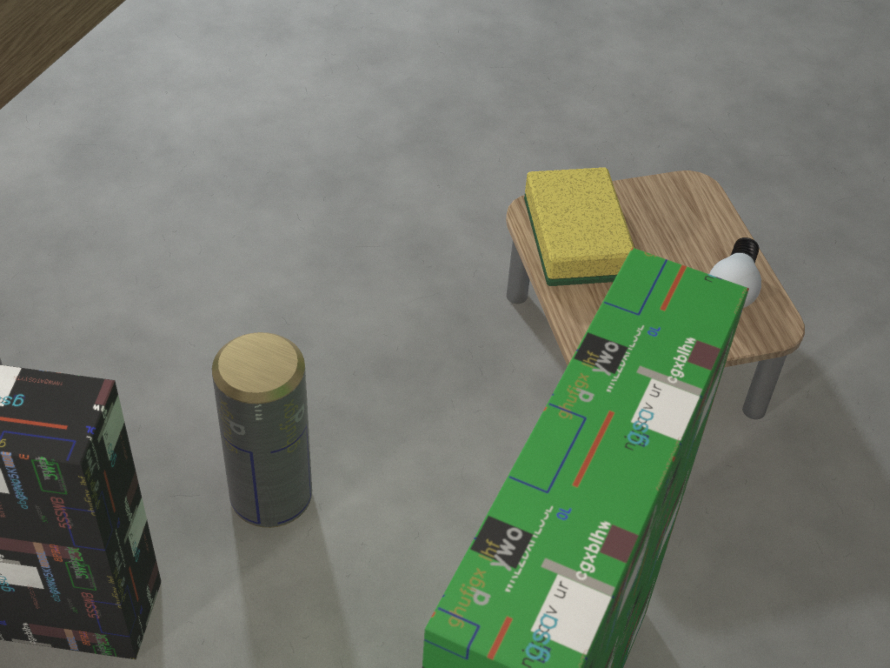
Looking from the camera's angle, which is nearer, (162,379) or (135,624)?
(135,624)

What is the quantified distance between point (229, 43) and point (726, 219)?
1.647ft

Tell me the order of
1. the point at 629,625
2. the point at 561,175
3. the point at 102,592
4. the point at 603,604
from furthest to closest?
the point at 561,175 → the point at 102,592 → the point at 629,625 → the point at 603,604

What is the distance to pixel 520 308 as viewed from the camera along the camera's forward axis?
95.2 centimetres

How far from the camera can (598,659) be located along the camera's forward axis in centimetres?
50.8

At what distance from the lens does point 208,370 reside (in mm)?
899

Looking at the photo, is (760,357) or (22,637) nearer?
(22,637)

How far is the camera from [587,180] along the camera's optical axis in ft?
2.893

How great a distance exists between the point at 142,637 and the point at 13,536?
5.00 inches

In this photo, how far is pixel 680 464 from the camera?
21.84 inches

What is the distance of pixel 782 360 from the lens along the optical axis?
33.32 inches

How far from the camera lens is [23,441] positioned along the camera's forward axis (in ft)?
2.009

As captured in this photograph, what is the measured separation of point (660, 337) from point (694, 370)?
22 mm

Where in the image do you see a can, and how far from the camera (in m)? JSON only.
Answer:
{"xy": [264, 428], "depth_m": 0.734}

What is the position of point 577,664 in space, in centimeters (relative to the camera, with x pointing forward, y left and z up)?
(44.4, -4.6, -11.5)

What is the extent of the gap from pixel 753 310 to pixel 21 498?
472 mm

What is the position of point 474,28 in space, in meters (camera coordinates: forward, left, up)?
(1.188, -0.027, 0.284)

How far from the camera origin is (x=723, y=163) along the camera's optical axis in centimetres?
107.5
